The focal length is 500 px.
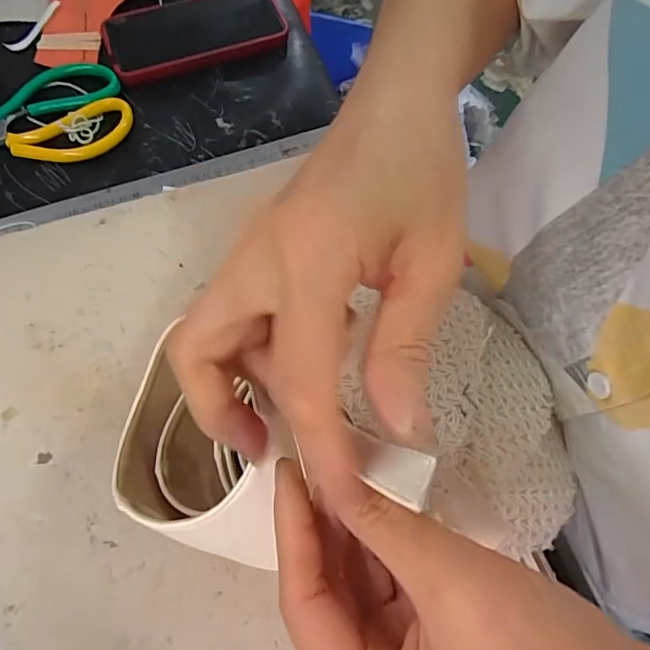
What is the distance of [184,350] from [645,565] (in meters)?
0.25

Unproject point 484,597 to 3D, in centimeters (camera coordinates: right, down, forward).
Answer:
(4.1, 7.0, 14.1)

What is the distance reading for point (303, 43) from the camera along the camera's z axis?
1.551 feet

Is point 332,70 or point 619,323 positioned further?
point 332,70

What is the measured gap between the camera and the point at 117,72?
41.9 centimetres

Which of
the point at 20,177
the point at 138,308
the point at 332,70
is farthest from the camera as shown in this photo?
the point at 332,70

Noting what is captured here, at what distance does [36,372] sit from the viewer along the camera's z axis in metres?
0.31

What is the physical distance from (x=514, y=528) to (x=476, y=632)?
15.0 centimetres

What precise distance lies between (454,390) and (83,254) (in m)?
0.27

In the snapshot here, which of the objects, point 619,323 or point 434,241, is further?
point 619,323

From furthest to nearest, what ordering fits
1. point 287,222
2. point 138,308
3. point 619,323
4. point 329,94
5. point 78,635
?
point 329,94
point 138,308
point 78,635
point 619,323
point 287,222

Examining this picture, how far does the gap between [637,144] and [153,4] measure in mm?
447

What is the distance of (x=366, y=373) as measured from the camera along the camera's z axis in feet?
0.50

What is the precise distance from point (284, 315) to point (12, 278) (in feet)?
0.93

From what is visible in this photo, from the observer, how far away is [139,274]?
342 mm

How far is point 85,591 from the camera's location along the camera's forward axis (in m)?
0.28

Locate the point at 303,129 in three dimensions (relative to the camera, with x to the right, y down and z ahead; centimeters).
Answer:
(-1.9, -17.2, 42.3)

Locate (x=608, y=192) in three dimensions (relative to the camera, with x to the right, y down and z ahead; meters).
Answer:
(0.123, -0.059, 0.224)

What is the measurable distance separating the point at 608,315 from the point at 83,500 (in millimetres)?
294

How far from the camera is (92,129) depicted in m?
0.41

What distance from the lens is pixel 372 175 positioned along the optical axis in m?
0.15

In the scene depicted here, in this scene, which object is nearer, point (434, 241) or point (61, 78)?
point (434, 241)

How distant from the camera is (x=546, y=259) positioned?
25.3 cm
